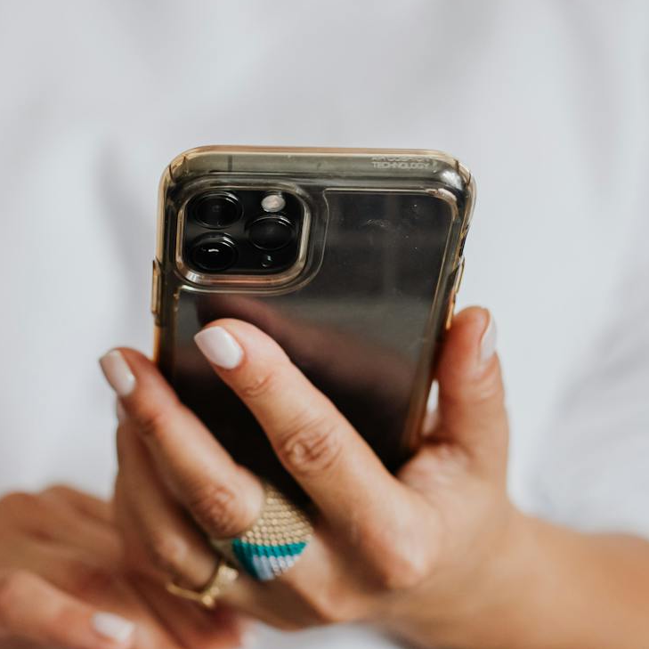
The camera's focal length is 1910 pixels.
The span of the smartphone at (314, 279) from edge to edge is 7.5 centimeters.
Relative to the camera, the smartphone at (314, 279) sits at a depth of 47.6 centimeters.
